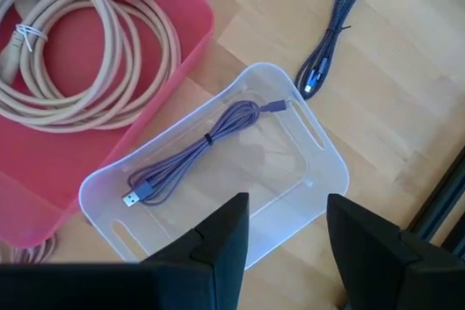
1. Relative to my fingertips, how far to the side is the pink bin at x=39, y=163 in centimetres? Format: JSON Positive means right.
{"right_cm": -23.8}
2. fingertips to the pink bin, forward component along the gripper's axis only in centimetres? Format: JSON
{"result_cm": 16.9}
